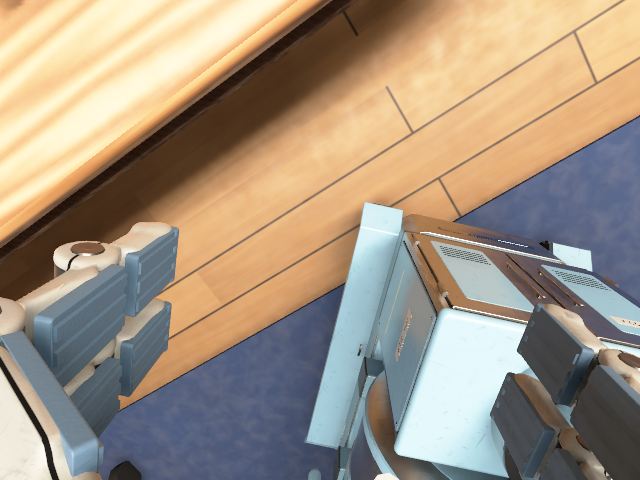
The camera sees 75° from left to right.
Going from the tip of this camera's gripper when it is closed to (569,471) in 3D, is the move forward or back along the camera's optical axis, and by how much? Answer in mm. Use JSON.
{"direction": "back", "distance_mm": 37}

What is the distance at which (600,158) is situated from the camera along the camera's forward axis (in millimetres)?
1009

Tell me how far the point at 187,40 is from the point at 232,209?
0.845 m

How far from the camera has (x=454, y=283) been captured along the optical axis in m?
0.591

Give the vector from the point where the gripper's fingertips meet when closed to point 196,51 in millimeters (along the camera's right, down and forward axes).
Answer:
(-92, -158, 138)

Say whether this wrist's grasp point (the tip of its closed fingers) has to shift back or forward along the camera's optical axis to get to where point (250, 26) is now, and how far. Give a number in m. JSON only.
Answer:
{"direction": "forward", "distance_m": 0.132}

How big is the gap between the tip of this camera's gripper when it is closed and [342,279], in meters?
1.021

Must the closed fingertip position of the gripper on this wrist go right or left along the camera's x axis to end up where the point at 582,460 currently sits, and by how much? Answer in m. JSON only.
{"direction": "right", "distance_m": 0.063}

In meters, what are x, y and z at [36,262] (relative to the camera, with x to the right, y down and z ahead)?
(-0.809, 0.064, 1.195)

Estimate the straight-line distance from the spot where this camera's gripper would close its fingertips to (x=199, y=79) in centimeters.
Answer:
22.5

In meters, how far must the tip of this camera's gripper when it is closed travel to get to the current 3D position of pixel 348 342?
0.915

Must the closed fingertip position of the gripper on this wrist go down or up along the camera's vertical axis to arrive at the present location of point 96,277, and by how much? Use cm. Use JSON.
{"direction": "up", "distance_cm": 2.1}

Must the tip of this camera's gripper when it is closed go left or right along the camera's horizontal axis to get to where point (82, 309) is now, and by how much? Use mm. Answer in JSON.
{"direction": "left", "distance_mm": 58}

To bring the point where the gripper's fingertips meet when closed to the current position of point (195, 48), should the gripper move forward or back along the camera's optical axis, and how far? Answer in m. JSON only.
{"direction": "forward", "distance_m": 0.138}

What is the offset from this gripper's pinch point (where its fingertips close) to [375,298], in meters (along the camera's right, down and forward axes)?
(0.123, 0.109, 0.845)

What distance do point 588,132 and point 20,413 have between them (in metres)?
1.202

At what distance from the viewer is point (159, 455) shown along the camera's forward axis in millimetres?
1388

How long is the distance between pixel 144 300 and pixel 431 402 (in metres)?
0.496

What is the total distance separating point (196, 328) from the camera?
4.063ft

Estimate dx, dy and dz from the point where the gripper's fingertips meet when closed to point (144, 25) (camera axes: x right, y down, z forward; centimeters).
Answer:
(-12.6, -17.4, 13.5)
